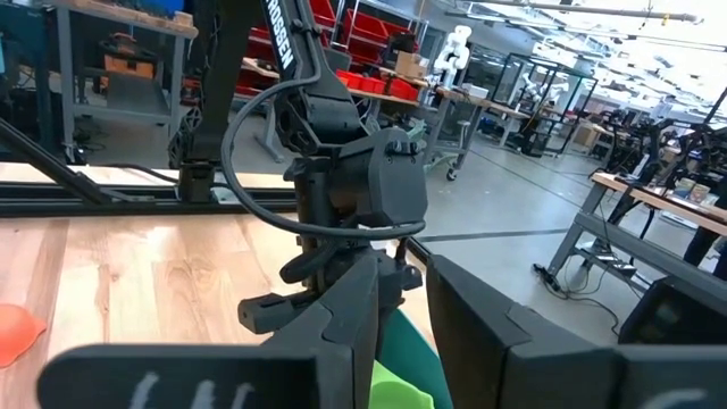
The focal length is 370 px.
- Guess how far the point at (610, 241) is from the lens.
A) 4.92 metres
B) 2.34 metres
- B) 2.34 metres
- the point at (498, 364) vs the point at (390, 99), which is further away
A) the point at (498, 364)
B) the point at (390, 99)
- B) the point at (390, 99)
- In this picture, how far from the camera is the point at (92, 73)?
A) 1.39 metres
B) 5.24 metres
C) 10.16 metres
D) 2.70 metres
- D) 2.70 metres
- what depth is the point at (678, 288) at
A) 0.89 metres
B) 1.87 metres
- B) 1.87 metres
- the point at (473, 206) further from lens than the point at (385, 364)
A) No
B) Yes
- B) Yes
